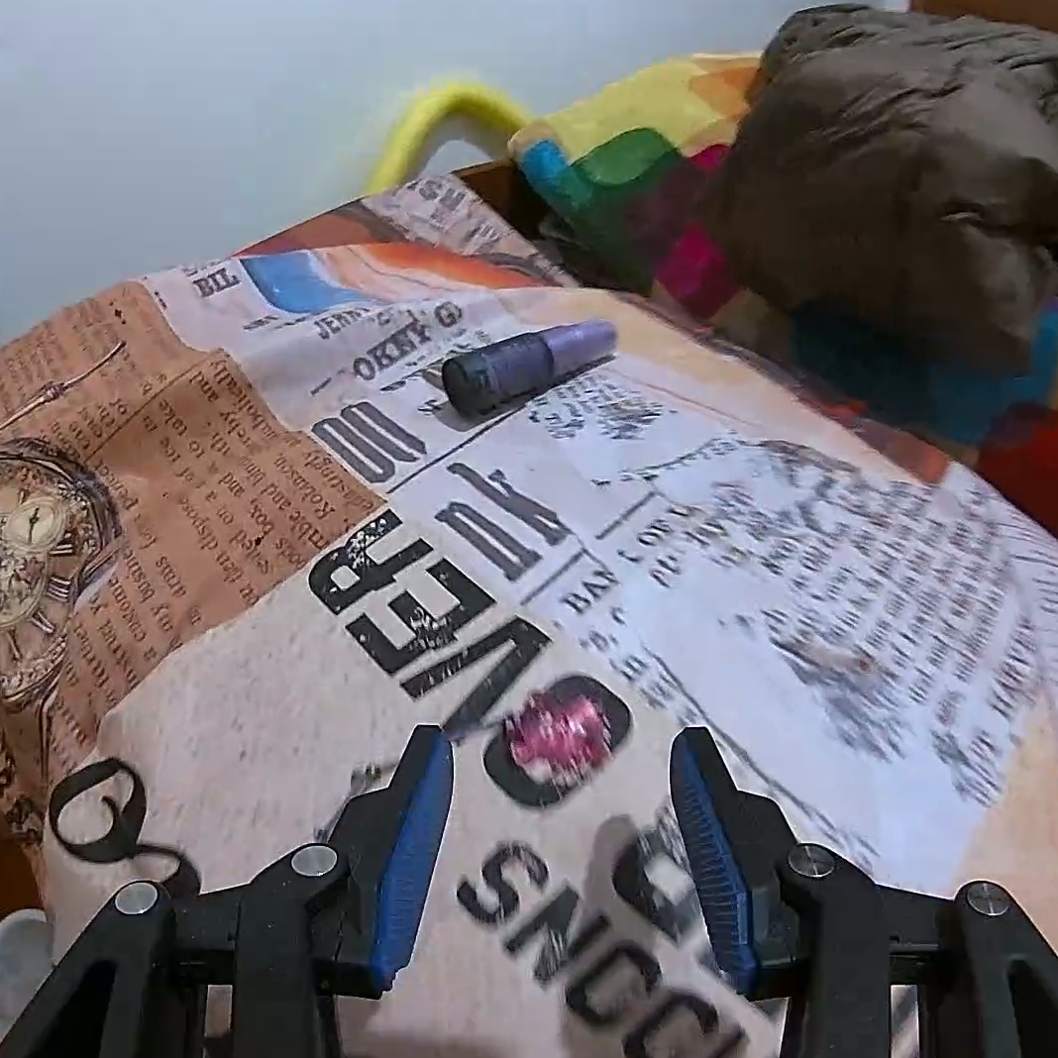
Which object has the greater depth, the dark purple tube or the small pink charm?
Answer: dark purple tube
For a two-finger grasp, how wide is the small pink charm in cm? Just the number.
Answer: 2.7
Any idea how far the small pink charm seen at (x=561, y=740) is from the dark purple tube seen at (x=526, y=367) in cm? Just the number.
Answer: 16.0
